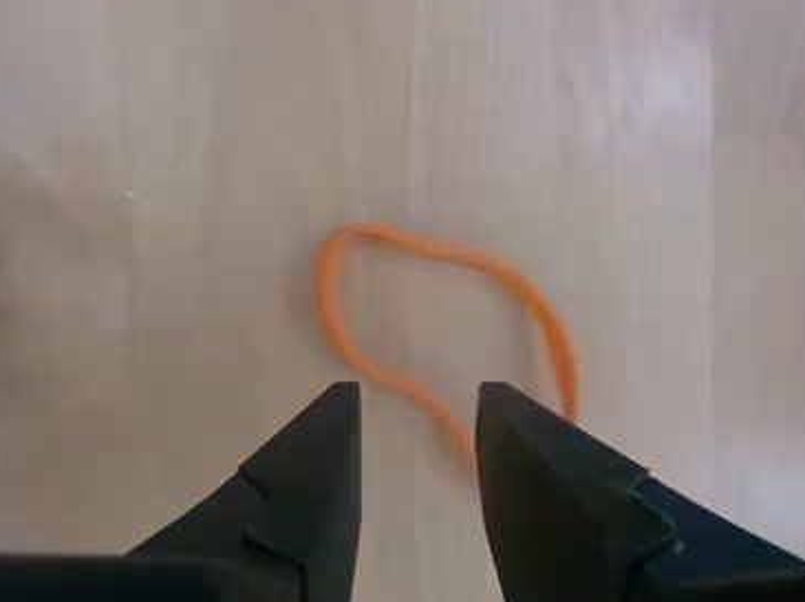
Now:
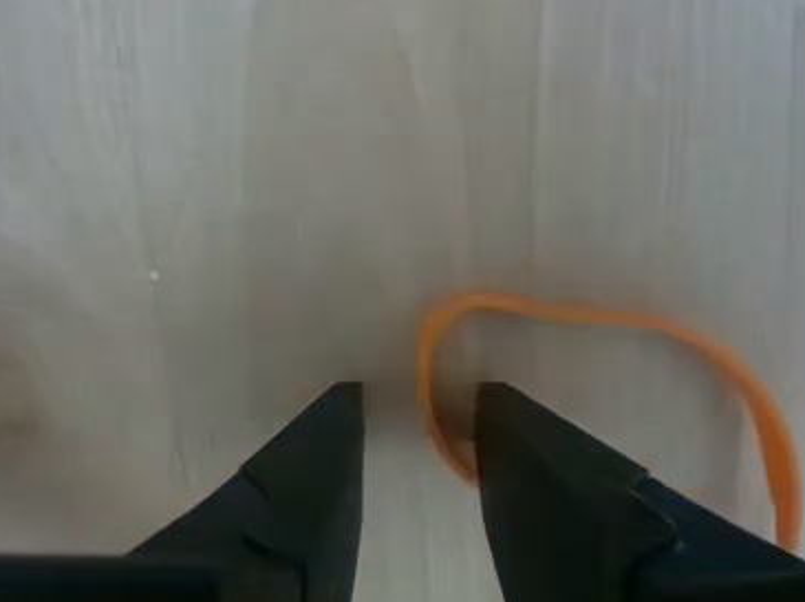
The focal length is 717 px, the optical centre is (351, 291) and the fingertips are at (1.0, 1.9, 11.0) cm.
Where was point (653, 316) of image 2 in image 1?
[477, 251]
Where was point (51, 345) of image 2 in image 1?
[32, 247]
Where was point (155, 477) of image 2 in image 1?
[108, 379]
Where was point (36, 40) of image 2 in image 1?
out of view
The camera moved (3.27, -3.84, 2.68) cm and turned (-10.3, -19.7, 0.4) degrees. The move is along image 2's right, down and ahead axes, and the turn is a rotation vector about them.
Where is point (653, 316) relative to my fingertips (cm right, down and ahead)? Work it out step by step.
Same point in image 1: (477, 251)
Lens distortion: small
With the camera's turn undone = (477, 251) rotated by (10.3, 19.7, -0.4) degrees = (768, 101)
Parallax in y = 101 - 316 = -215 px
Pixels from centre = 101 - 291 = -190 px
Depth = (focal length · move down - pixels from centre · move ahead) / parallax = (717 · (-3.84) - (-190) · 2.68) / (-215) = (-2753.28 - (-509.2)) / (-215) = -2244.08 / (-215) = 10.4 cm
Right of the camera = (x - centre x) · depth / focal length = (653 - 351) · 10.4 / 717 = 4.4 cm
Down from the camera = (y - centre y) · depth / focal length = (316 - 291) · 10.4 / 717 = 0.4 cm
From the fingertips = (right, down, depth) - fingertips = (4.4, 0.4, 10.4) - (1.0, 1.9, 11.0) = (3.4, -1.5, -0.6) cm
Is that point where the fingertips would close? maybe
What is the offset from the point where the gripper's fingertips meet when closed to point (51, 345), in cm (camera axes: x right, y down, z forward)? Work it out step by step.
Same point in image 1: (32, 247)
Lens distortion: small
With the camera's turn undone = (32, 247) rotated by (10.3, 19.7, -0.4) degrees = (293, 124)
Parallax in x = 293 - 51 = 242 px
Pixels from centre = 293 - 351 = -58 px
Depth = (focal length · move right - pixels from centre · move ahead) / parallax = (717 · 3.27 - (-58) · 2.68) / 242 = (2344.59 - (-155.44)) / 242 = 2500.03 / 242 = 10.3 cm
Right of the camera = (x - centre x) · depth / focal length = (51 - 351) · 10.3 / 717 = -4.3 cm
Down from the camera = (y - centre y) · depth / focal length = (345 - 291) · 10.3 / 717 = 0.8 cm
From the fingertips = (right, down, depth) - fingertips = (-4.3, 0.8, 10.3) - (1.0, 1.9, 11.0) = (-5.3, -1.1, -0.7) cm
Is that point where the fingertips would close? no
